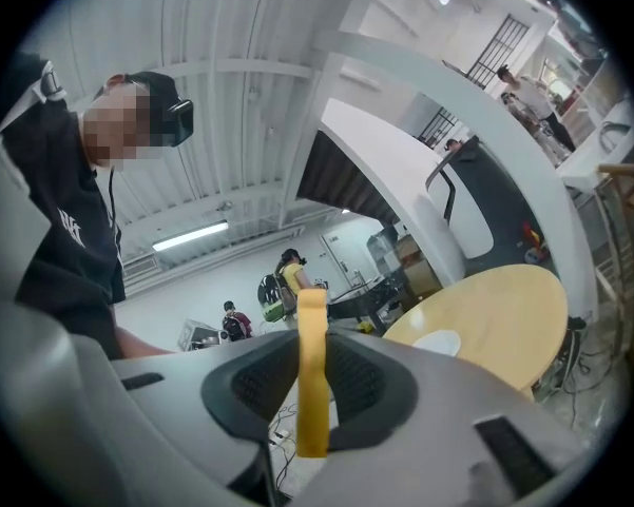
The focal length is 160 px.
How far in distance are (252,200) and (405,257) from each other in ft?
7.53

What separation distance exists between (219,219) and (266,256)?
4.278 feet

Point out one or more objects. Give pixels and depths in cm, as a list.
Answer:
- small white plate [438, 345]: 29.0 cm

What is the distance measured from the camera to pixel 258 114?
122.3cm

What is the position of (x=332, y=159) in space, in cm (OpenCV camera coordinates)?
(23.0, -132.1, 203.9)

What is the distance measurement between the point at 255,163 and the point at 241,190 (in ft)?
1.42

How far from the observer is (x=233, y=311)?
2281 mm

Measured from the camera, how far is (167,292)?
92.91 inches

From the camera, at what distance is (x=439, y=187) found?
1018 millimetres

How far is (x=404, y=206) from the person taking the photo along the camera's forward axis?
113.3 cm

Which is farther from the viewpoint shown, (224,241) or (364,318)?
(224,241)

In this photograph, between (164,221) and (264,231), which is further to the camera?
(264,231)

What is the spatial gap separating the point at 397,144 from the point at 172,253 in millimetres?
4039

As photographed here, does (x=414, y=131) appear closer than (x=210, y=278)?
No

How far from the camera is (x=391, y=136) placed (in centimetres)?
197.4

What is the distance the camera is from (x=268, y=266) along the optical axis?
327.3 centimetres

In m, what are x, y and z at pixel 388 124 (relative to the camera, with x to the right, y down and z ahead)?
(1.367, -2.406, 2.355)

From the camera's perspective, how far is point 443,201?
3.425 ft
